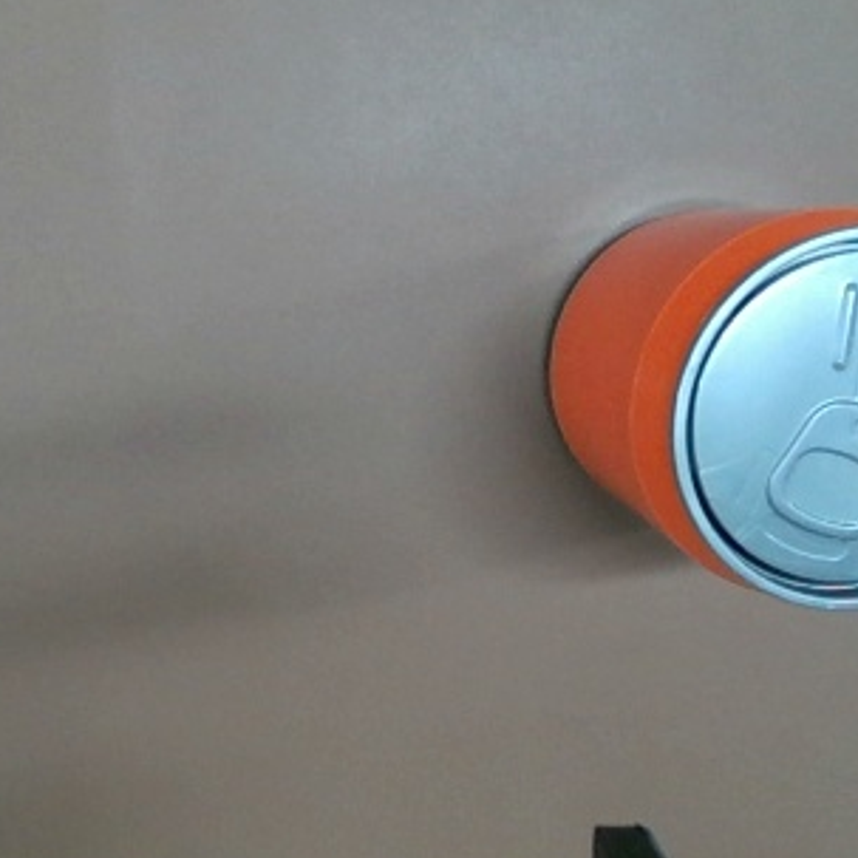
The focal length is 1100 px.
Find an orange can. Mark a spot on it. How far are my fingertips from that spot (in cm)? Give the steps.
Where the fingertips would meet: at (271, 845), depth ≈ 16.4 cm
Orange can: at (811, 392), depth ≈ 46.0 cm
Forward = object depth - fingertip depth = 46.0 - 16.4 = 29.6 cm
Right of the fingertips ≈ 20.7 cm
Down from the fingertips ≈ -8.3 cm
Total distance = √(forward² + right² + down²) = √(29.6² + 20.7² + (-8.3)²) = 37.1 cm
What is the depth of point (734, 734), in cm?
70.9
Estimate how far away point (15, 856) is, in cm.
71.4
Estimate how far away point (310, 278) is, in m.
0.643
